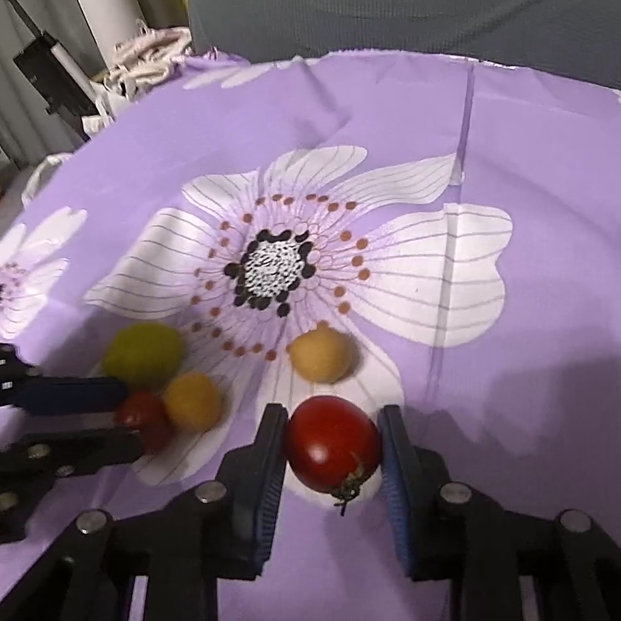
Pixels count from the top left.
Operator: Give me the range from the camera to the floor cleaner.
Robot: 79.5 centimetres
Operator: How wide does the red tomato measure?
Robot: 2.9 centimetres
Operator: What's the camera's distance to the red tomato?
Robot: 10.3 centimetres
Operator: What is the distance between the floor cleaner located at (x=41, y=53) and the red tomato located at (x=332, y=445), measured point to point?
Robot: 145.5 centimetres
